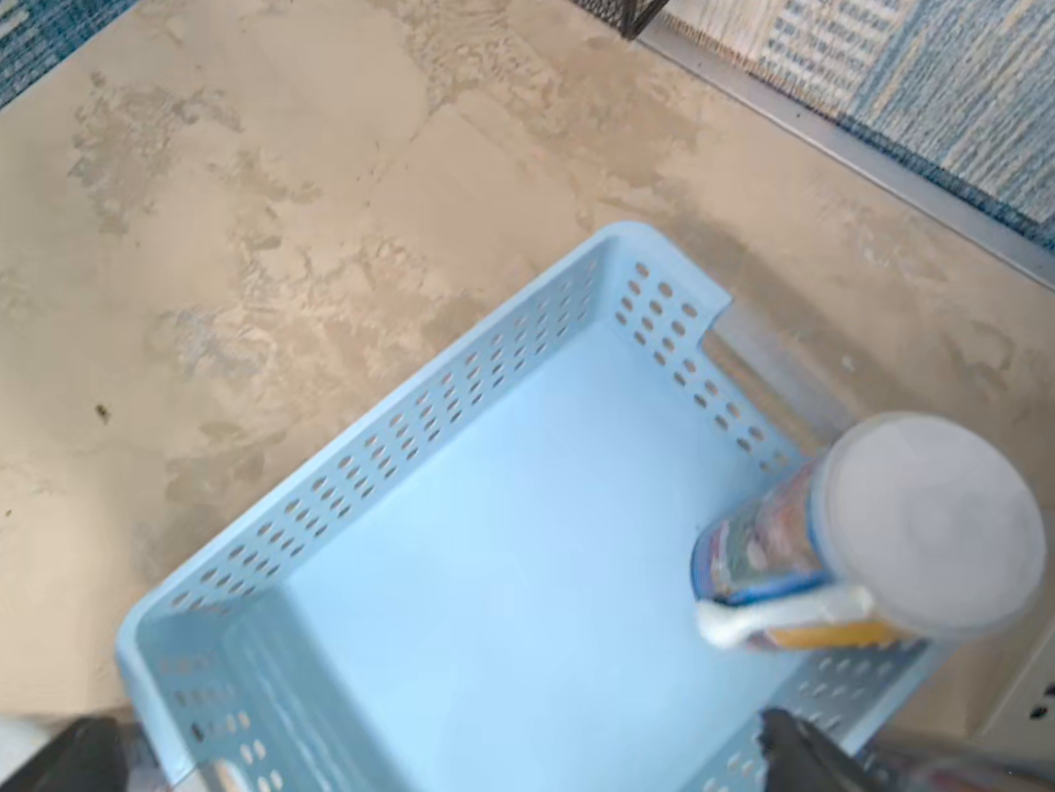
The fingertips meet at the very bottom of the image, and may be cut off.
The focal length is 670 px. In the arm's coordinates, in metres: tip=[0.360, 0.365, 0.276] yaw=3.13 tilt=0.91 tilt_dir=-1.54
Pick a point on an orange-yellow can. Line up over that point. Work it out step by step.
Orange-yellow can: at (870, 532)
Spot straight below the gripper: (467, 741)
Gap right in the picture: about 0.128 m
Gap up in the picture: about 0.057 m
Picture right, in the arm's axes = (cos(yaw), sin(yaw)) = (cos(3.13), sin(3.13)) = (-1.000, 0.012)
Picture up, in the arm's axes = (-sin(yaw), cos(yaw)) = (-0.012, -1.000)
Move = gap right * picture right + gap up * picture up = 0.128 * (-1.000, 0.012) + 0.057 * (-0.012, -1.000) = (-0.129, -0.055) m
Target = tip + move = (0.360, 0.365) + (-0.129, -0.055) = (0.231, 0.310) m
Distance to move = sqrt((-0.129)^2 + (-0.055)^2) = 0.140 m
Lined up before moving (within 0.02 m)? 0.140 >= 0.02, so no
